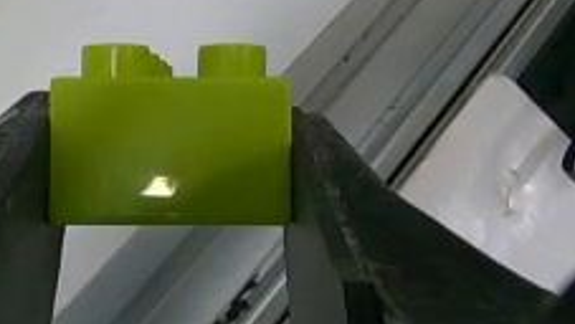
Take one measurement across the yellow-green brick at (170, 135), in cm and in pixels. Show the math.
Actual size ≈ 3.1 cm
Edges: (49, 135), (290, 135)
Size in the image = 290 - 49 = 241 px
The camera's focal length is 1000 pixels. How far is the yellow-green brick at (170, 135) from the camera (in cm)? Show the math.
Distance from the camera = focal length × actual size / size in the image = 1000 × 3.1 / 241 = 12.9 cm
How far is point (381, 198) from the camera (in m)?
0.10
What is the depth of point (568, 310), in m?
0.04
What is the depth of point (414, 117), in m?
0.43
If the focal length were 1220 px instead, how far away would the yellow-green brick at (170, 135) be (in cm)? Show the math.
Distance from the camera = focal length × actual size / size in the image = 1220 × 3.1 / 241 = 15.7 cm
